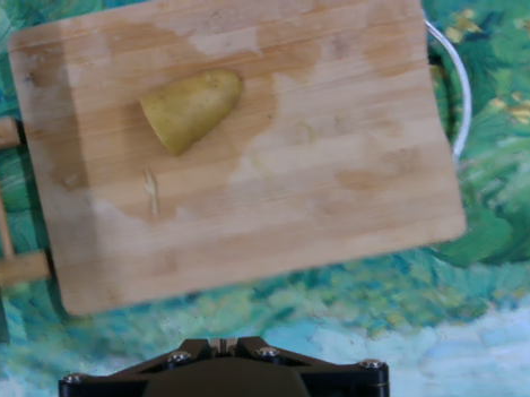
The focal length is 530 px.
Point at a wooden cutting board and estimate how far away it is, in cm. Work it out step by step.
Position in the image: (315, 184)
Edges: (36, 174), (432, 93)
Apparent size = √((432 − 36)² + (174 − 93)²) = 404 px
Physical size ≈ 31.7 cm
Distance from the camera = focal length × physical size ÷ apparent size = 530 × 31.7 ÷ 404 = 41.6 cm
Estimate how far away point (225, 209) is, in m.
0.419
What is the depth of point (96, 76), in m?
0.425
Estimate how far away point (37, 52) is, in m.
0.427
